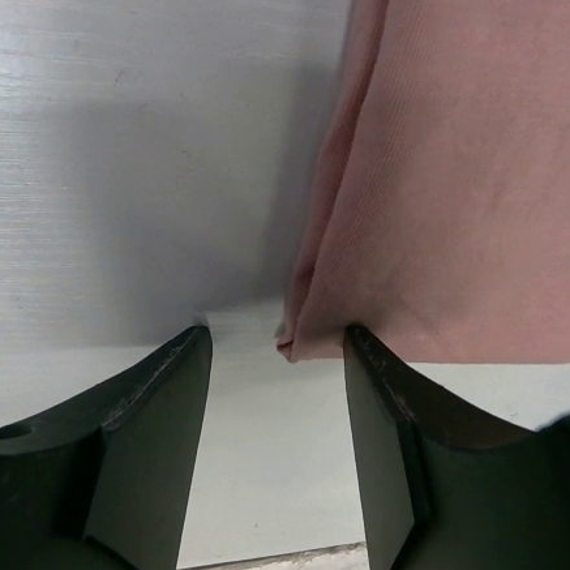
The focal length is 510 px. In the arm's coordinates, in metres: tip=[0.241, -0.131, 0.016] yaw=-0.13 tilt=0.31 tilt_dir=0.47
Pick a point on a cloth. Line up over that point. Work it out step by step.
Cloth: at (517, 189)
Spot straight below the gripper: (274, 324)
Gap right in the picture ≈ 0.063 m
Gap up in the picture ≈ 0.042 m
Picture right, in the arm's axes = (cos(yaw), sin(yaw)) = (cos(-0.13), sin(-0.13)) = (0.992, -0.130)
Picture up, in the arm's axes = (-sin(yaw), cos(yaw)) = (0.130, 0.992)
Move = gap right · picture right + gap up · picture up = 0.063 · (0.992, -0.130) + 0.042 · (0.130, 0.992) = (0.068, 0.033) m
Target = tip + move = (0.241, -0.131) + (0.068, 0.033) = (0.309, -0.098) m
Distance to move = √(0.068² + 0.033²) = 0.076 m
Already lined up (within 0.02 m)? 0.076 ≥ 0.02, so no
